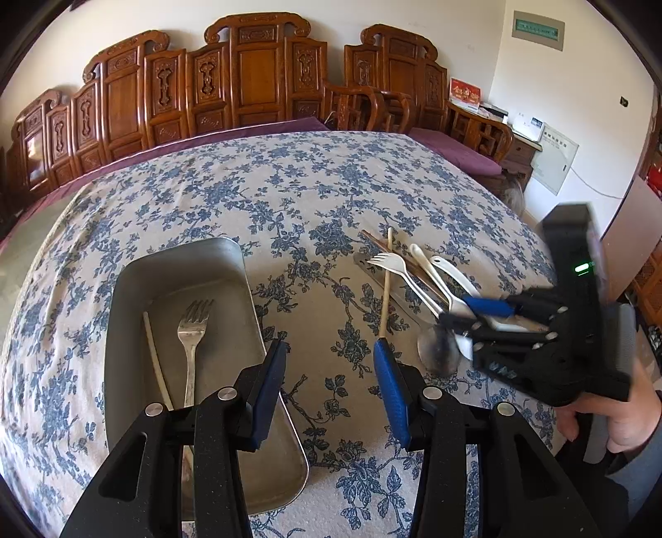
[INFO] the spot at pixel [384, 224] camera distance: 33 cm
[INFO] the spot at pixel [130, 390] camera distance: 13 cm
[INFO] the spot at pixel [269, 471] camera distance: 14 cm
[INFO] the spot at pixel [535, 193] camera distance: 131 cm
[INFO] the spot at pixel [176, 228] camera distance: 30 cm
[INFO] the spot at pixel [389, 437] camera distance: 16 cm
